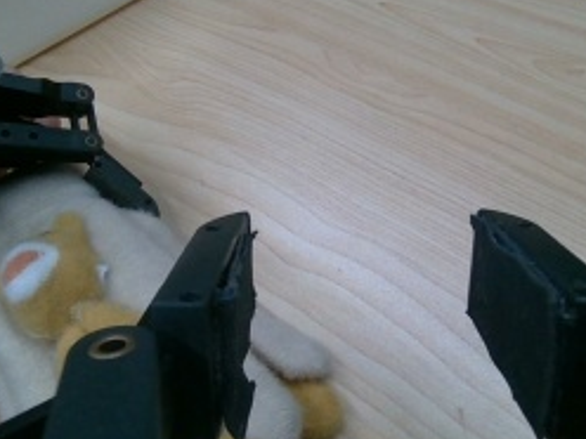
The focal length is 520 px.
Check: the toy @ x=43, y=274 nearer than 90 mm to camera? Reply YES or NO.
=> NO
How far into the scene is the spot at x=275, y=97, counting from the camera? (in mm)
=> About 304 mm
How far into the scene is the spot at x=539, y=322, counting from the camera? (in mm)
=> About 74 mm
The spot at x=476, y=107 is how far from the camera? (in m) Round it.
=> About 0.27 m
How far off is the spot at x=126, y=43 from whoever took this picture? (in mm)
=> About 366 mm
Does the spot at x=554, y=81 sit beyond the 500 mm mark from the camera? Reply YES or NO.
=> NO
